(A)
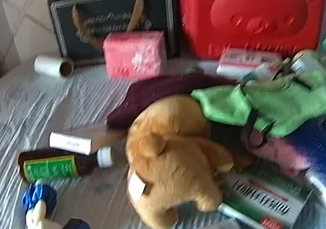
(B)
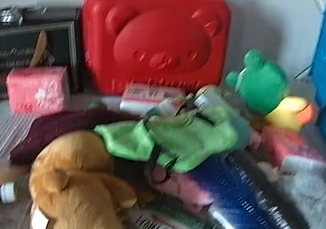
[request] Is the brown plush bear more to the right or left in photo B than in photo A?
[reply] Left.
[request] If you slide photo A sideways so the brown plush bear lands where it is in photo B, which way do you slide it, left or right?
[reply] Left.
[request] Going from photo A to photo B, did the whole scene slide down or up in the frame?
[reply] Down.
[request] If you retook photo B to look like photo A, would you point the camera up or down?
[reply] Down.
